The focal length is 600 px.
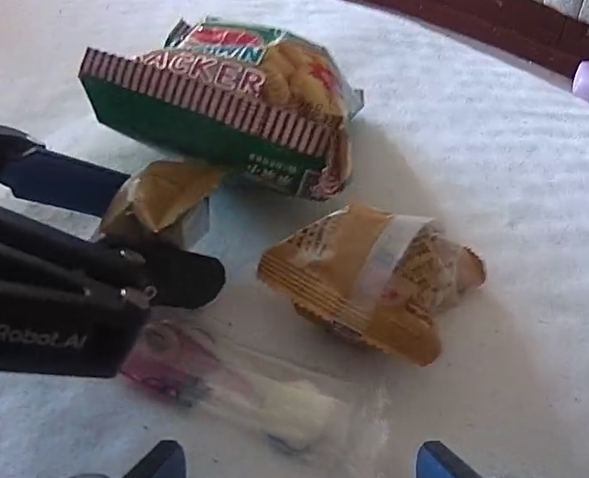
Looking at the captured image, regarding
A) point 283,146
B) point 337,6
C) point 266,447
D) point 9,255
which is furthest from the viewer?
point 337,6

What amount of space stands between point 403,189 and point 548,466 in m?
0.149

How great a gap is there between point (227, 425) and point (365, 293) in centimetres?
5.9

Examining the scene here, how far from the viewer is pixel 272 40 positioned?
0.245 metres

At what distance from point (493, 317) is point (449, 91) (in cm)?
19.8

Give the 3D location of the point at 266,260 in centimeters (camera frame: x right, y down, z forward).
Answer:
(-0.9, 0.7, 19.0)

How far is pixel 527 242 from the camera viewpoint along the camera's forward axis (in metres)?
0.265

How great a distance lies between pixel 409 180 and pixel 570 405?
0.136 meters

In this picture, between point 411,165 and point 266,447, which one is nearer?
point 266,447

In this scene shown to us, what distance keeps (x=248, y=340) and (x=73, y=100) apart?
0.197 m

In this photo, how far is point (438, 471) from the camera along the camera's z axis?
106mm

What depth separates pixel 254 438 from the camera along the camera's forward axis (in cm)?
17.6

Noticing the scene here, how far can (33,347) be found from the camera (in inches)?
4.30

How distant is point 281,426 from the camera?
0.180 meters

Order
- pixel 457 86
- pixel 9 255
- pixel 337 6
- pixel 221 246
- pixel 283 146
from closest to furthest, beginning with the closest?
pixel 9 255, pixel 283 146, pixel 221 246, pixel 457 86, pixel 337 6

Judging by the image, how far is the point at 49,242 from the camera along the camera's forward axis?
0.127 meters

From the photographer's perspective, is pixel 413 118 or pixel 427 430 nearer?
pixel 427 430

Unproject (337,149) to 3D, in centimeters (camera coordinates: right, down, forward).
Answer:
(1.6, -3.3, 22.2)

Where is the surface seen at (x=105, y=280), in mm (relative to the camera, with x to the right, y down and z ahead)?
(-43, 9, 133)

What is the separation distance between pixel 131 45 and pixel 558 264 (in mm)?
298

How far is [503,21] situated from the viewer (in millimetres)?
1720

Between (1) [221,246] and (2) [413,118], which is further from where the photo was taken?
(2) [413,118]

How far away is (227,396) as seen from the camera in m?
0.187
